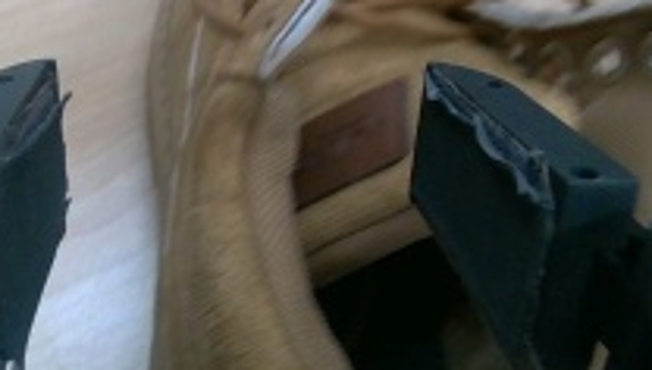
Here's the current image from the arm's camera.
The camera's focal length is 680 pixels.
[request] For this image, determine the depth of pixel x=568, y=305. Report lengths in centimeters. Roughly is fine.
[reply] 9 centimeters.
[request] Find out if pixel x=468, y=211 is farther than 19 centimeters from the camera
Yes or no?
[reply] No.
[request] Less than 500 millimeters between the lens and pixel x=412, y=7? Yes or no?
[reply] Yes.
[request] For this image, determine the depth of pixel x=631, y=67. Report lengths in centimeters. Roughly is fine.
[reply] 15 centimeters.
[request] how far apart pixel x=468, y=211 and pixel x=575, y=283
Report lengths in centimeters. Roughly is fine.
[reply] 2 centimeters.
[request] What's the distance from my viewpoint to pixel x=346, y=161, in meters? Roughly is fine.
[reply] 0.15 meters.
